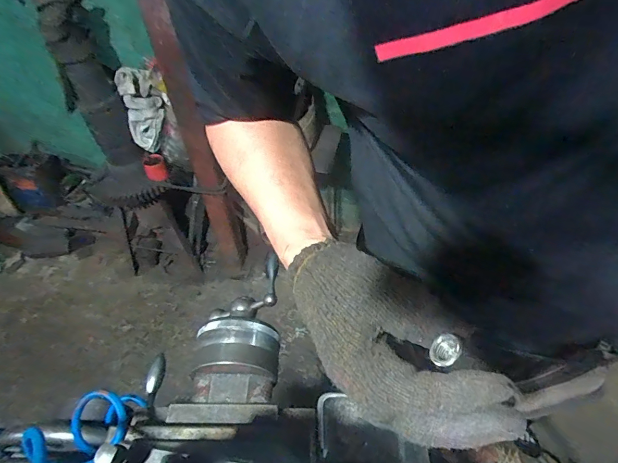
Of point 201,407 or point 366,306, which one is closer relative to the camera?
point 366,306

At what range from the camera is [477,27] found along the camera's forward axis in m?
0.18

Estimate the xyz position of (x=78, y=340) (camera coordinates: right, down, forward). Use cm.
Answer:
(-87.7, 41.6, 144.4)

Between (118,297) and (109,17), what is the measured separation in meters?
1.04

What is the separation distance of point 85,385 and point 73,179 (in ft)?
3.38

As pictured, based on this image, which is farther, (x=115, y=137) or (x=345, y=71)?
(x=115, y=137)

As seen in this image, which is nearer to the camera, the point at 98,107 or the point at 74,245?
the point at 98,107

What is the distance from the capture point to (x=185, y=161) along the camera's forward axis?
128.5cm

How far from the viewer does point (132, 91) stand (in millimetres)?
1182

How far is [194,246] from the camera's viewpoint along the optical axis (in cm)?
150.6

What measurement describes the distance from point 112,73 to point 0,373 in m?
1.14

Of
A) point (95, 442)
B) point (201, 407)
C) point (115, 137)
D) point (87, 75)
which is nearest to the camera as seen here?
point (201, 407)

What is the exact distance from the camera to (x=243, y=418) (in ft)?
1.41

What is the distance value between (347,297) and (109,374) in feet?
4.58

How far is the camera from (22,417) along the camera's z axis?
126.0 cm

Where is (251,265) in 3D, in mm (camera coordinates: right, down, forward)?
(-241, 142, 1599)

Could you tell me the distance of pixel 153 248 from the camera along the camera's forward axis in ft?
5.29

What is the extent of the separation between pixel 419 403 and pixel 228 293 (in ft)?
4.59

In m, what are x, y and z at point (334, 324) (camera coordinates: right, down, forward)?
(0.017, 0.061, 0.252)

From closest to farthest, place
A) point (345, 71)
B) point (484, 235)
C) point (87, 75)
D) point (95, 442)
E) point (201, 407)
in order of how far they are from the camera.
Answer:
1. point (345, 71)
2. point (484, 235)
3. point (201, 407)
4. point (95, 442)
5. point (87, 75)

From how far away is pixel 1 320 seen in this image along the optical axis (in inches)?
60.33

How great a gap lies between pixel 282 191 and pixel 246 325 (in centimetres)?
21.0

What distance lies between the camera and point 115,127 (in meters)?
1.19
